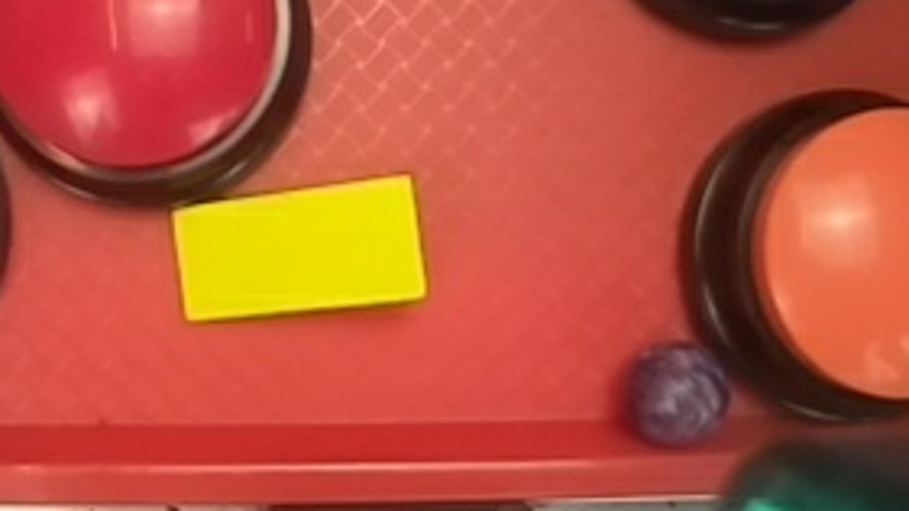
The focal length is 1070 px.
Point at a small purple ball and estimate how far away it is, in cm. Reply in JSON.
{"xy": [677, 380], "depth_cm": 26.5}
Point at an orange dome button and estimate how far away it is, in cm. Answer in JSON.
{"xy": [894, 234], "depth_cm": 25.3}
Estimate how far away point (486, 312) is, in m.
0.288
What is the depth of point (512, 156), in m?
0.291
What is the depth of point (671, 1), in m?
0.286
